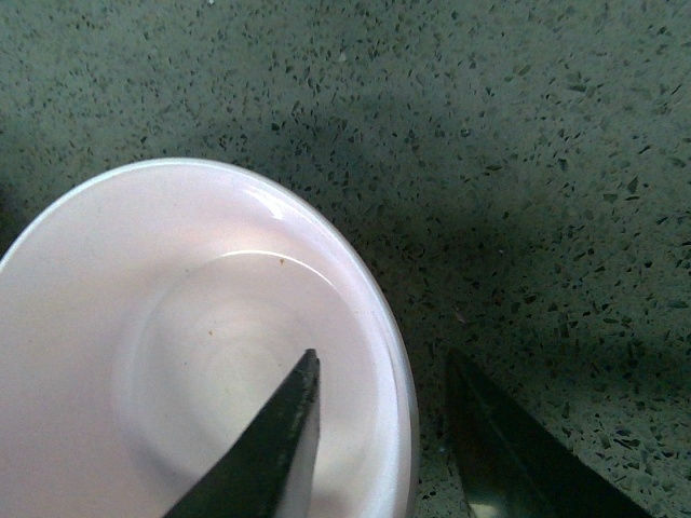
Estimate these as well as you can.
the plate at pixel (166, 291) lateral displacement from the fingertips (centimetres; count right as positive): -6.7
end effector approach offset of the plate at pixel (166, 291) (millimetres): 41
